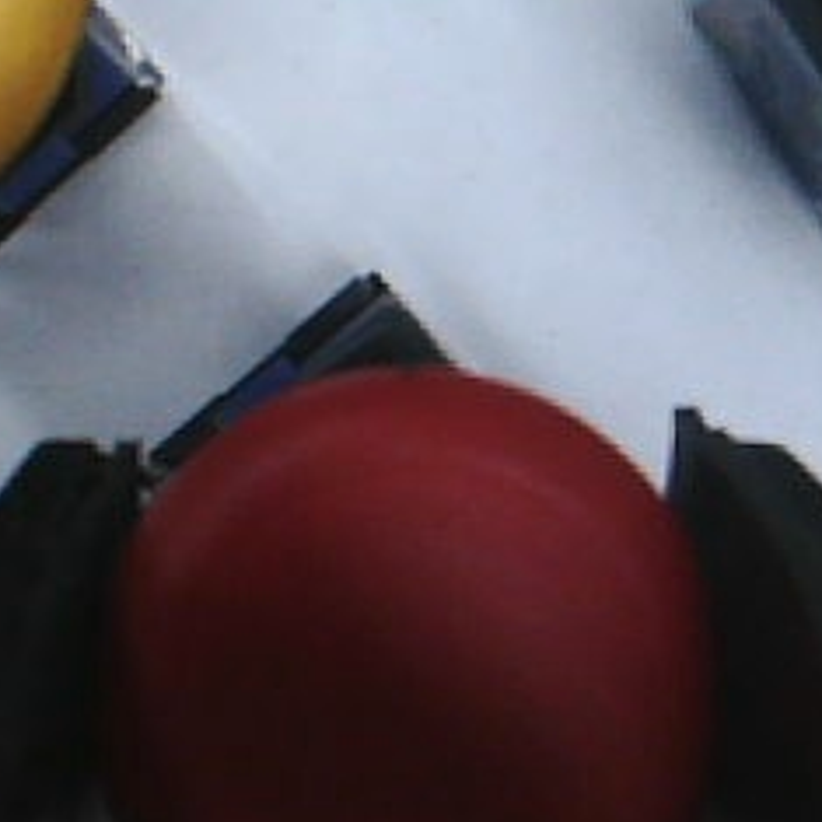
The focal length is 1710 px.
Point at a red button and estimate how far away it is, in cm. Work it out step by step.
Pixel: (411, 704)
Edges: (110, 697), (708, 697)
Span in the image = 708 − 110 = 598 px
Actual span ≈ 3.6 cm
Depth = focal length × actual span / span in the image = 1710 × 3.6 / 598 = 10.3 cm
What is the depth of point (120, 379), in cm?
17.6
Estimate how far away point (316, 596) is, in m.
0.102
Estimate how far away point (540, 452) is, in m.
0.106
